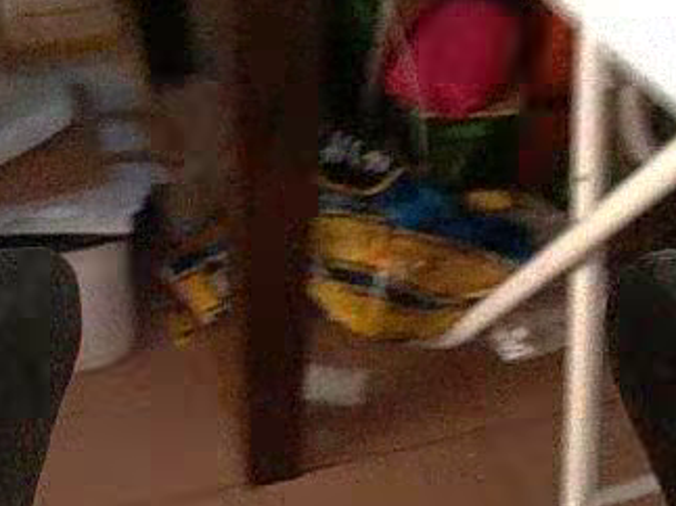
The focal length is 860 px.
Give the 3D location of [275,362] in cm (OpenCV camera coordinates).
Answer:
(-5.6, 9.8, 75.8)

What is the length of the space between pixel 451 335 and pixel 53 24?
0.522 meters

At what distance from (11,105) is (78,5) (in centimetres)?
13.2

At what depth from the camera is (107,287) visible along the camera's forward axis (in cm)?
94.9

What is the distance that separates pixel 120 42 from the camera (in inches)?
35.65

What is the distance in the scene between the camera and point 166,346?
107.6 cm

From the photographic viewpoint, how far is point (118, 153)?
0.930 metres

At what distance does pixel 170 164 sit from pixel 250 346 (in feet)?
0.973

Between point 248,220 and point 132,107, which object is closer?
point 248,220

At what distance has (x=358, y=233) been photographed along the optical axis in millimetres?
921

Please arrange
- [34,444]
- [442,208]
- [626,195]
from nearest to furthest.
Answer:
[34,444] → [626,195] → [442,208]

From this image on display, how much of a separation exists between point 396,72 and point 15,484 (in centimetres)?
97.4

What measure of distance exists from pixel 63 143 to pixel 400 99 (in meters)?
0.398

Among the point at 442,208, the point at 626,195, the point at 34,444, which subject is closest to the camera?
the point at 34,444

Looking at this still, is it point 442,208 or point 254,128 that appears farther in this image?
point 442,208

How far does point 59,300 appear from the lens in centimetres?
9.6

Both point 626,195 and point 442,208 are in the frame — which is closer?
point 626,195

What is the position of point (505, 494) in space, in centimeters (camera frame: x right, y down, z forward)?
(18.5, 26.8, 96.0)

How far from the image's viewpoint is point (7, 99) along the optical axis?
909 millimetres

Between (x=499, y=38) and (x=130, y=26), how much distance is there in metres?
0.416

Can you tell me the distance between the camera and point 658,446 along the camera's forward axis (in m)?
0.093

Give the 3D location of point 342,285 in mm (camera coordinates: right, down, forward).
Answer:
(4, 35, 908)

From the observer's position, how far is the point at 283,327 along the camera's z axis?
728 mm
